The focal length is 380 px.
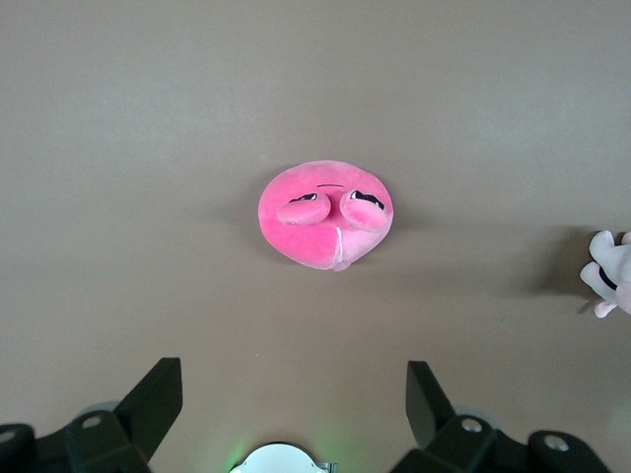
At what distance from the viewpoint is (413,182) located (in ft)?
1.970

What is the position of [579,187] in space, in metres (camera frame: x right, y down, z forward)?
(0.415, -0.084, 0.603)

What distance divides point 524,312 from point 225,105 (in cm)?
59.1

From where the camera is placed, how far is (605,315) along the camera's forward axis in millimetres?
644

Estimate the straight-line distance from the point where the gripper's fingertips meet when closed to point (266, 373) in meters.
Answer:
0.531

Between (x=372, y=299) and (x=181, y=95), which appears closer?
(x=181, y=95)

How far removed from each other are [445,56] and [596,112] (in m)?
0.253

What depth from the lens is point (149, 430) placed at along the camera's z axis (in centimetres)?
12.3

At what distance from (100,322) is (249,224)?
311 mm

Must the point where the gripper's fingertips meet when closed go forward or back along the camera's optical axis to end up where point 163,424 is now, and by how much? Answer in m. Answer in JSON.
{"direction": "back", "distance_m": 0.029}

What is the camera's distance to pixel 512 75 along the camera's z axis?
22.50 inches

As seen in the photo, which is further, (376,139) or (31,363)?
(31,363)

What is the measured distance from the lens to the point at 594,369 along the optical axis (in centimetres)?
66.3

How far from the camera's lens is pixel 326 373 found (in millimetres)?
662

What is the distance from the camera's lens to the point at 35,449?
0.327 ft

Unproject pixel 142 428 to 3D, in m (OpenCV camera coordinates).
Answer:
(-0.055, 0.059, 0.119)

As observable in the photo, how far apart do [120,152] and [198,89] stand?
15.7cm

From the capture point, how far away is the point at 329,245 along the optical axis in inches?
19.17

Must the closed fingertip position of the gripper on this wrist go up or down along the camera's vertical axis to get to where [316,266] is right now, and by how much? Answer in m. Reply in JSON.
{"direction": "up", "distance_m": 0.026}

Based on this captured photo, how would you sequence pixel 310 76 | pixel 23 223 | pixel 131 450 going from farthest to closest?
1. pixel 23 223
2. pixel 310 76
3. pixel 131 450

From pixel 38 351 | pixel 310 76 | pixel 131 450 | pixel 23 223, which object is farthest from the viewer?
pixel 38 351

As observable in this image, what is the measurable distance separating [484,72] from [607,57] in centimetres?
18.5

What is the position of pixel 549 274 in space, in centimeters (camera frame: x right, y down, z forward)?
(38.4, 5.6, 63.0)

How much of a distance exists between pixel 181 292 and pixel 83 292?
166 millimetres

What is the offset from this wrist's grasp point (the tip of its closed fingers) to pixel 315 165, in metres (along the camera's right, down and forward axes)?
(0.007, -0.166, 0.359)

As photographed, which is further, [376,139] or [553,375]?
[553,375]

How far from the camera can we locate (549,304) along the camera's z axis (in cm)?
63.9
